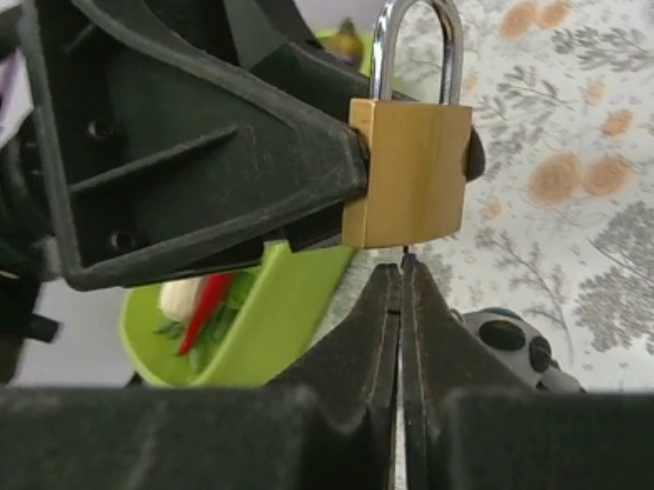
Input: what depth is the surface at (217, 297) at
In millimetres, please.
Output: 647 mm
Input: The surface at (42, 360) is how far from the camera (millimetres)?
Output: 771 mm
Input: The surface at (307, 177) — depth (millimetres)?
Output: 136 mm
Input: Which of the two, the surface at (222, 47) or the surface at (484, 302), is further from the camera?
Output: The surface at (484, 302)
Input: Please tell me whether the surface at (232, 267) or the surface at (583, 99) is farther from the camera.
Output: The surface at (583, 99)
